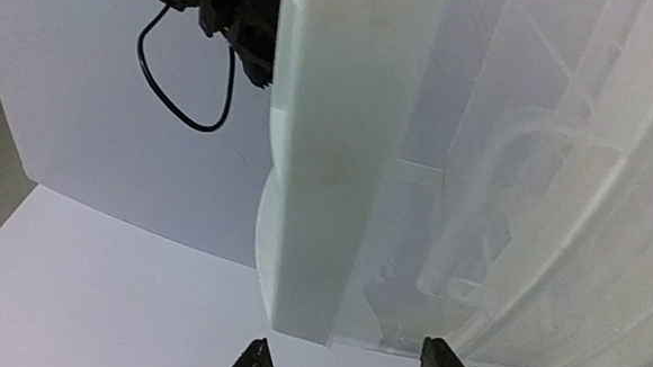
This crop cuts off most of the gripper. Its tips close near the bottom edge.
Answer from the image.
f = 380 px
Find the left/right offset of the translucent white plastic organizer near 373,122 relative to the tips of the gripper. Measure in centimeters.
0.6 cm to the right

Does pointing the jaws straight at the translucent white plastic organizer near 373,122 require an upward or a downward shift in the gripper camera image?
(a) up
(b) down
(a) up

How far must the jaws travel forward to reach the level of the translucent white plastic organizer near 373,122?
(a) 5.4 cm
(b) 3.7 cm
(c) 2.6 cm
(c) 2.6 cm

